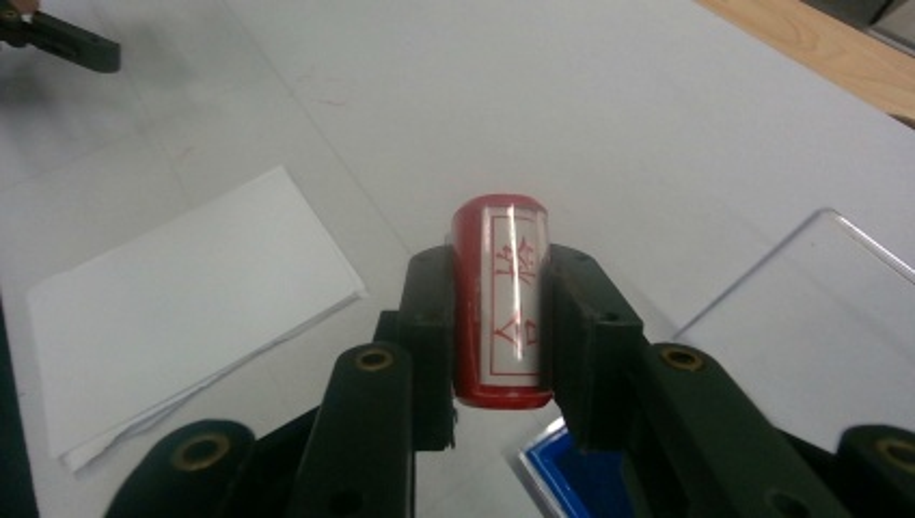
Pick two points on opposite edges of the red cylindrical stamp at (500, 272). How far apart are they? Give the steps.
True size ≈ 4.4 cm
Endpoints: (498, 195), (504, 406)
Apparent size = sqrt((504 - 498)^2 + (406 - 195)^2) = 211 px
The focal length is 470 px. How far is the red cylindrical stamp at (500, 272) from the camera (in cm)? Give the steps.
Distance = focal length * true size / apparent size = 470 * 4.4 / 211 = 9.8 cm
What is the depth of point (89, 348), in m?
0.235
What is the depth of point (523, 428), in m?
0.209
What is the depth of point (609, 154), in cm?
28.8
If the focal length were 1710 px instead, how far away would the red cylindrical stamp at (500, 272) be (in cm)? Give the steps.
Distance = focal length * true size / apparent size = 1710 * 4.4 / 211 = 35.7 cm
